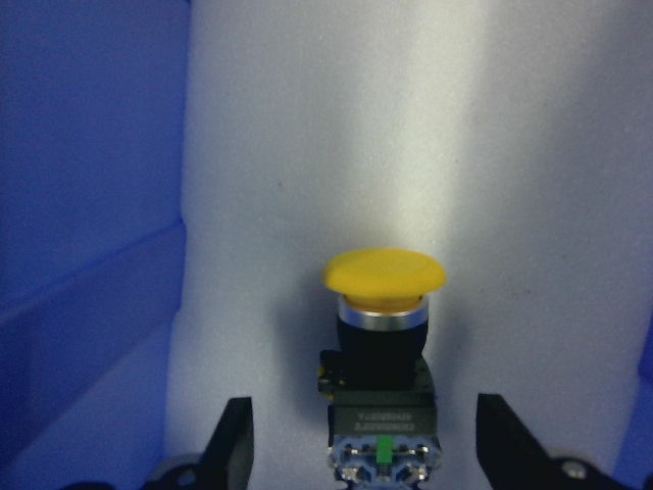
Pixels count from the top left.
What's the horizontal offset of the yellow mushroom-cap button from the tool tip in this view, in mm? Just the number. Positive means left. -4
by how far is the yellow mushroom-cap button above or below the gripper axis in the wrist cam image
I need it in mm. Just the number. Use signs: + is up. 48
